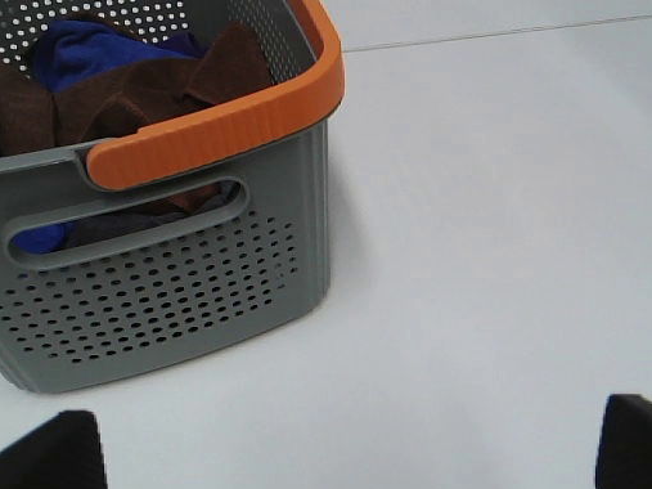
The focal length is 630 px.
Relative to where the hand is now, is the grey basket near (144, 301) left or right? Left
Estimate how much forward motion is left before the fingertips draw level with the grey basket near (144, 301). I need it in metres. 0.244 metres
